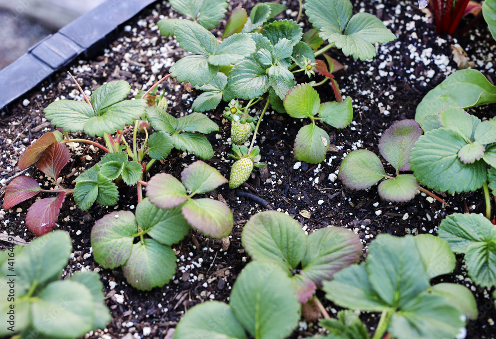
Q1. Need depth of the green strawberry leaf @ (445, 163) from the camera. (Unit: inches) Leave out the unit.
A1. 15.0

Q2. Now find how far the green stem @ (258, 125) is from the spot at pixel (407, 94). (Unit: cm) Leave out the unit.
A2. 13.8

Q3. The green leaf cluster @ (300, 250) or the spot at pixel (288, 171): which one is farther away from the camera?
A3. spot at pixel (288, 171)

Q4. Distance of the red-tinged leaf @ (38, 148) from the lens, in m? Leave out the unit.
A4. 0.402

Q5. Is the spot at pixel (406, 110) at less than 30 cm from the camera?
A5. no

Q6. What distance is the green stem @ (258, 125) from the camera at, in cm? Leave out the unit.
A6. 44.4

